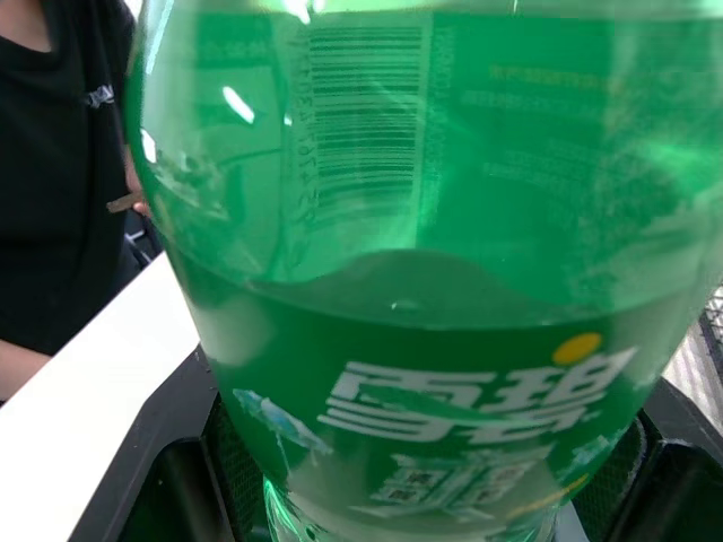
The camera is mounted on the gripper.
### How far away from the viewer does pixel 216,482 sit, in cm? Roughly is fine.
6

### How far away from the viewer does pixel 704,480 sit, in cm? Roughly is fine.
6

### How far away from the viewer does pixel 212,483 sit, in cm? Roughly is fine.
6

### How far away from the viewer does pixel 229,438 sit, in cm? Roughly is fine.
7

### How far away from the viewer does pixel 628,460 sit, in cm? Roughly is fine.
6

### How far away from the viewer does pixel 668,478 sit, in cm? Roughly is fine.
6

